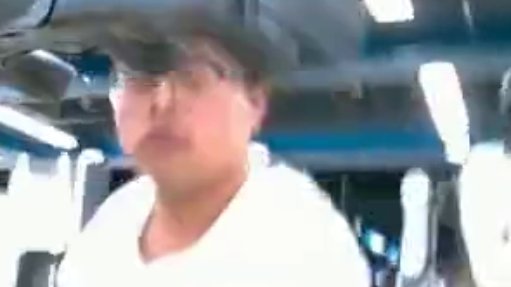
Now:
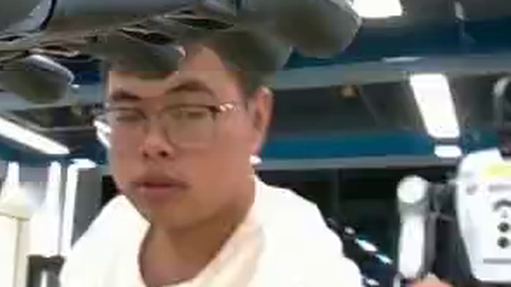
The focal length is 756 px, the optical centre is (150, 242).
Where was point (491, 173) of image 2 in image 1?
[494, 172]
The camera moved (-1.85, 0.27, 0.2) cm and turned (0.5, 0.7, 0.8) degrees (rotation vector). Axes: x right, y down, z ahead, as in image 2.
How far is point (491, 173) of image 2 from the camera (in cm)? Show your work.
Same point in image 1: (494, 172)
Lens distortion: small
With the camera's turn undone = (494, 172) rotated by (-0.5, -0.7, -0.8) degrees = (482, 174)
Shift in x = 482 - 491 = -9 px, too small to triangulate
Depth ≈ 177.0 cm
